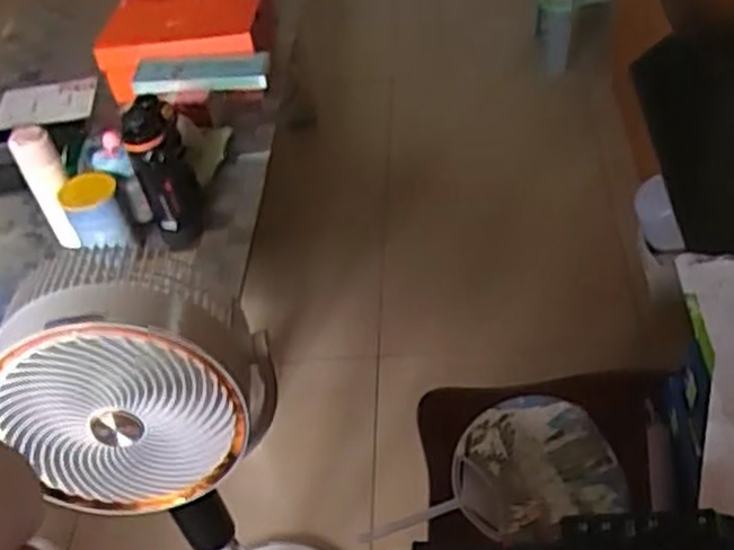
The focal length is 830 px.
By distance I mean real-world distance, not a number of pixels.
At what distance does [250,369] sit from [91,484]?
0.218 meters

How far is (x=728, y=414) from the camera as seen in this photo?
76.5 centimetres

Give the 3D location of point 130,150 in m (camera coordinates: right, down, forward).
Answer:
(-0.413, -0.212, 1.548)

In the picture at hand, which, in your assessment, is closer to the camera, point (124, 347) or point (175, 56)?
point (124, 347)

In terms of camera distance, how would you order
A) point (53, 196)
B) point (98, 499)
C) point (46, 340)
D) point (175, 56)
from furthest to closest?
point (175, 56) > point (53, 196) > point (98, 499) > point (46, 340)

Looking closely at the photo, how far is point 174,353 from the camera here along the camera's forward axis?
33.72 inches

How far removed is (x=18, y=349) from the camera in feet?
2.794

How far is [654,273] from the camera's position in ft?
5.427

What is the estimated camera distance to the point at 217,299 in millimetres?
993

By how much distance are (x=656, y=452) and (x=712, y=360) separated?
180mm

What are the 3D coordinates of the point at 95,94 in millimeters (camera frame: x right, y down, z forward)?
(-634, -415, 2095)

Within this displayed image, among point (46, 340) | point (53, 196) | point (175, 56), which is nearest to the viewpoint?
point (46, 340)

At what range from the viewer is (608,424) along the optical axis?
1.018 meters

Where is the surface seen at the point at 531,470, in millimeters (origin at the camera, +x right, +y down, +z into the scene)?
(201, 239, 981)

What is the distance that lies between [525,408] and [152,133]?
3.004 feet

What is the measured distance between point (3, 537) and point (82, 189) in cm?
133.5

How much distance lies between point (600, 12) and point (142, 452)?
214.3cm

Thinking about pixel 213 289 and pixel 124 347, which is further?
pixel 213 289

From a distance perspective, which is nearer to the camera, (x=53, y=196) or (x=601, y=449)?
(x=601, y=449)

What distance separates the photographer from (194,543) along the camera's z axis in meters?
1.140

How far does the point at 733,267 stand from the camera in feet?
2.934

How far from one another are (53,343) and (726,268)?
27.93 inches

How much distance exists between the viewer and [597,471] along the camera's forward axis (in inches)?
38.08
